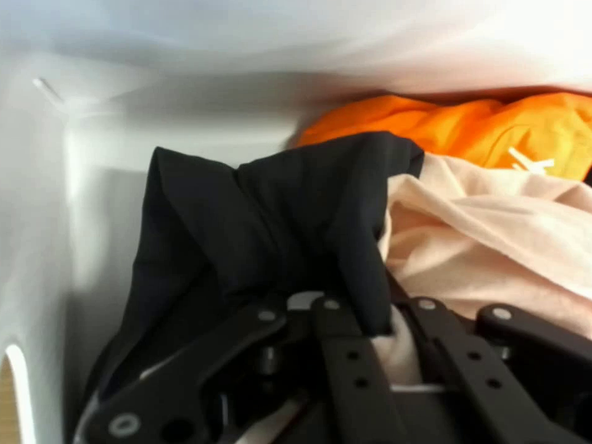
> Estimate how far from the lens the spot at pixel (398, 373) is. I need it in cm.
Approximately 10.9 centimeters.
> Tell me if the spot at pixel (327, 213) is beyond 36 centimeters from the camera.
No.
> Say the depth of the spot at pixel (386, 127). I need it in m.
Approximately 0.252 meters.
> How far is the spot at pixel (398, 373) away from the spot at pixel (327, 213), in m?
Approximately 0.057 meters.
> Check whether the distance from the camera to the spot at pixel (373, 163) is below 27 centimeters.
Yes.
